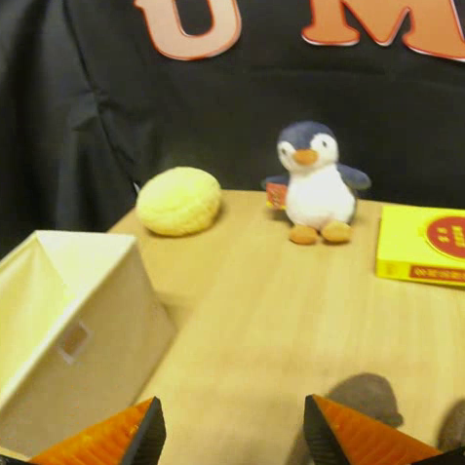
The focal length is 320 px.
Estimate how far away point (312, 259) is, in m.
0.50
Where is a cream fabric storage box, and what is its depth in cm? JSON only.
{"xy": [54, 338], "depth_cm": 22.1}
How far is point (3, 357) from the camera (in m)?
0.35
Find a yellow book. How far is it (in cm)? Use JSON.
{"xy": [458, 248], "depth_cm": 38.8}
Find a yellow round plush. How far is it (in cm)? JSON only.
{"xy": [178, 201], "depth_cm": 55.8}
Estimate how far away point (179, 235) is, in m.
0.61
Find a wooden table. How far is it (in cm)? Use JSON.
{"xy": [268, 329], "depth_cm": 40.9}
